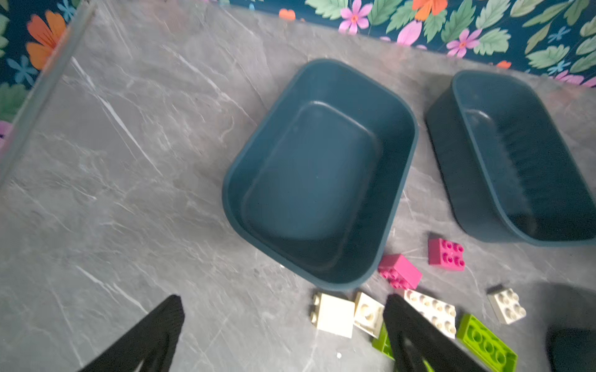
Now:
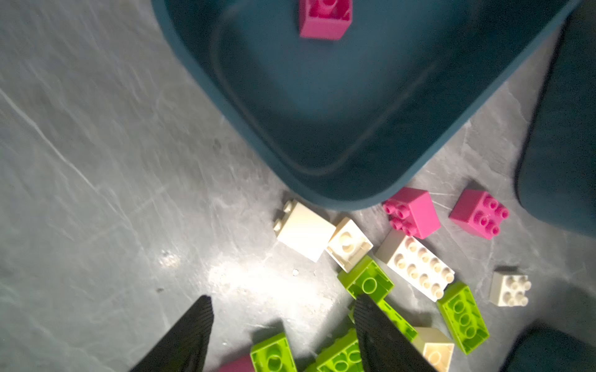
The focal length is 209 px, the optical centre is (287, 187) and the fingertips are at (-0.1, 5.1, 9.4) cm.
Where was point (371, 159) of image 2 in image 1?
[357, 246]
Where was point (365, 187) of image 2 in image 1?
[361, 265]
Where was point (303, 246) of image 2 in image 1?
[337, 327]
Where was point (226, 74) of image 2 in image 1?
[253, 226]
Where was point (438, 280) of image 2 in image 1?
[446, 318]
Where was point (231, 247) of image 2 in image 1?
[284, 350]
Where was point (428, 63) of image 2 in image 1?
[365, 176]
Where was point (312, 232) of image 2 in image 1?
[340, 313]
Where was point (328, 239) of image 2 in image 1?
[353, 315]
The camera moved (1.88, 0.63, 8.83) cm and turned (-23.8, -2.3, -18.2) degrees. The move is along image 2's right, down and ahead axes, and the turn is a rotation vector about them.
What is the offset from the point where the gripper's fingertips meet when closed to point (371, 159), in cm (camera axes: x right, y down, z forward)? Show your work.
Match in image 1: (357, 246)
Lens distortion: small, but non-square pixels can throw off triangulation
Depth by eye ≈ 14.8 cm
Right of the camera ≈ 5.9 cm
Down from the camera ≈ -1.8 cm
From the fingertips = (right, down, depth) − fingertips = (5.9, -1.8, 14.8) − (-0.1, 5.1, 9.4) = (6.0, -6.9, 5.4) cm
Between the fingers? no
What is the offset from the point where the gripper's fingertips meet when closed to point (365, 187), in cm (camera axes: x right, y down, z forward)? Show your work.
Match in image 1: (361, 265)
Lens distortion: small, but non-square pixels can throw off triangulation
Depth by eye ≈ 12.4 cm
Right of the camera = (x − centre x) × depth ÷ focal length = (365 − 287) × 12.4 ÷ 209 = 4.6 cm
Down from the camera = (y − centre y) × depth ÷ focal length = (187 − 187) × 12.4 ÷ 209 = 0.0 cm
From the fingertips = (right, down, depth) − fingertips = (4.6, 0.0, 12.4) − (-0.1, 5.1, 9.4) = (4.7, -5.1, 3.0) cm
Between the fingers? no
